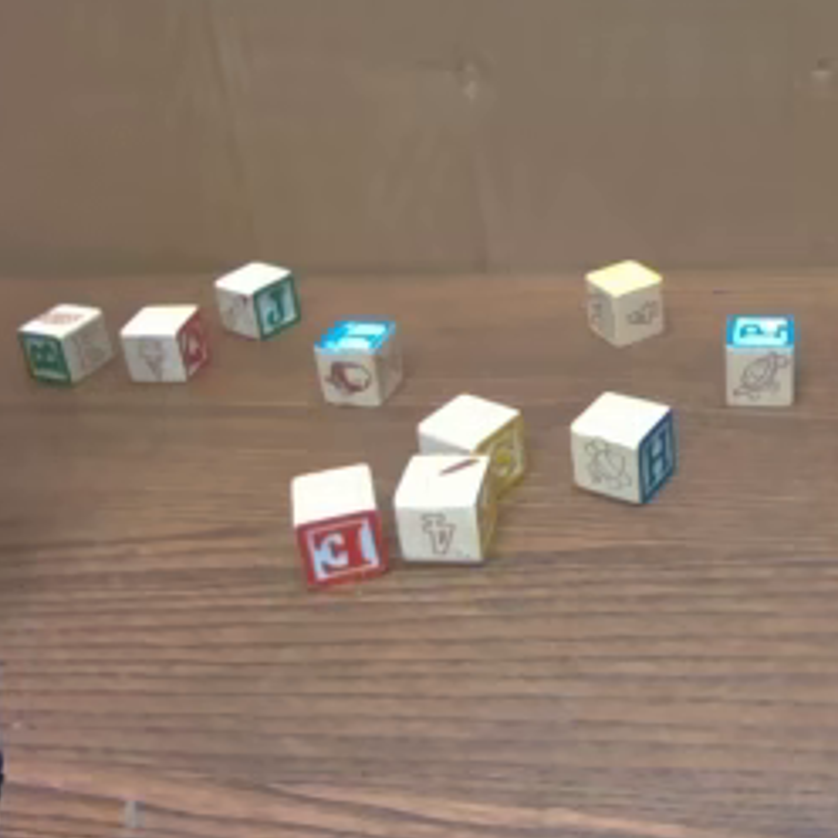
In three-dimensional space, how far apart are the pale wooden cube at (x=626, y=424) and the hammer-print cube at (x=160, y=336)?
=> 25.5 cm
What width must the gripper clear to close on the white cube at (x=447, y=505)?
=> 3.7 cm
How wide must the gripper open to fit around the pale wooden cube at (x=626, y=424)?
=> 4.1 cm
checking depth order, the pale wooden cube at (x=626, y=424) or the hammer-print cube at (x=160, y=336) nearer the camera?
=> the pale wooden cube
